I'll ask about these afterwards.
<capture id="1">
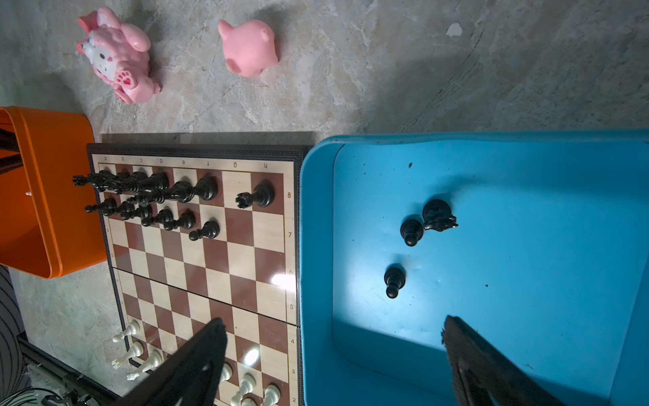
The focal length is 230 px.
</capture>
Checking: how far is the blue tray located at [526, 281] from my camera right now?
around 146 mm
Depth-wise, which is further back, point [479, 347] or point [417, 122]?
point [417, 122]
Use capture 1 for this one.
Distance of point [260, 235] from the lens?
around 198 mm
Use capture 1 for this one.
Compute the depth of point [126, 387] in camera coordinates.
around 372 mm
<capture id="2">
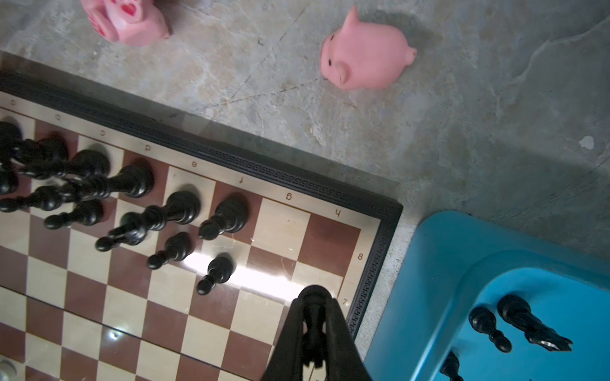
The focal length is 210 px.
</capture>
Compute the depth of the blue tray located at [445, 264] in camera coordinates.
around 103 mm
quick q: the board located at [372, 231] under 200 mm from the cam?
yes
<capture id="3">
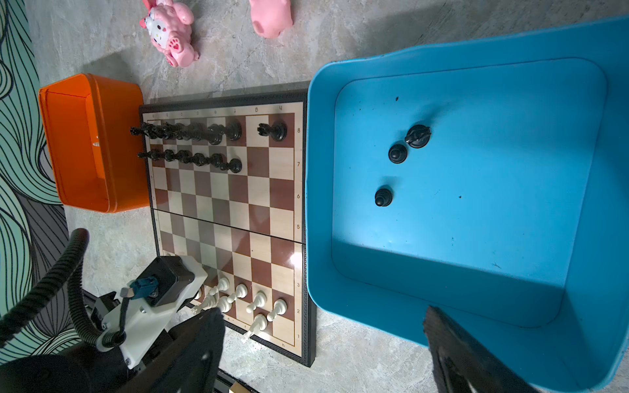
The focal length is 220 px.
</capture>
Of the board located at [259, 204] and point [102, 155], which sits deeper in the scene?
point [102, 155]
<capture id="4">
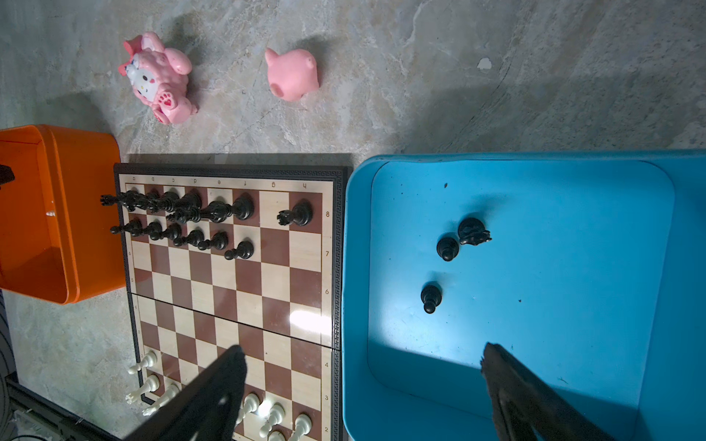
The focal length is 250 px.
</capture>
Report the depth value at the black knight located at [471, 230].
around 162 mm
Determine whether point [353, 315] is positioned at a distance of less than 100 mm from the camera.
no
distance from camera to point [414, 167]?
around 187 mm
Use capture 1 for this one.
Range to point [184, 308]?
around 255 mm
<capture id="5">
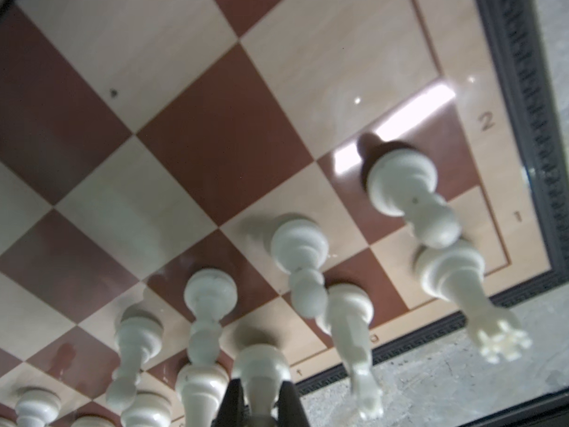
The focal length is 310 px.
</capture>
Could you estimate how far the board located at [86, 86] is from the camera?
around 65 mm
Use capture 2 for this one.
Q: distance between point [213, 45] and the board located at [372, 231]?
around 148 mm
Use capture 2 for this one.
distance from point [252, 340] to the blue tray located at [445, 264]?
around 132 mm
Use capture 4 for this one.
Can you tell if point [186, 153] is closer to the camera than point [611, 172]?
no
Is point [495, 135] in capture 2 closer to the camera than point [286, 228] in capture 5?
no
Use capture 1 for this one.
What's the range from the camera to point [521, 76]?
around 132 mm
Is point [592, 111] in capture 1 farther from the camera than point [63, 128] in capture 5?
yes
